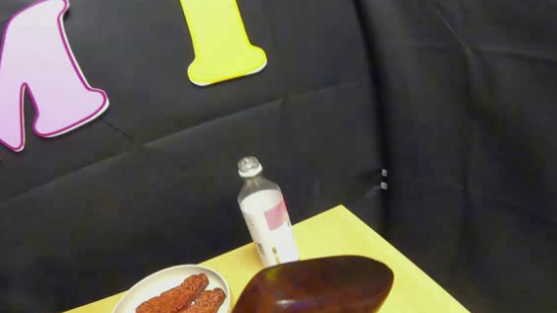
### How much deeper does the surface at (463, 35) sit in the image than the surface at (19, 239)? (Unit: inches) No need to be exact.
4

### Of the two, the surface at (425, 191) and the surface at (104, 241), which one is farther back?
surface at (425, 191)

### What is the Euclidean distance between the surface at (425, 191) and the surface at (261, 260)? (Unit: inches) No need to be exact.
22

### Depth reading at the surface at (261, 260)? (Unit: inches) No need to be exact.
18

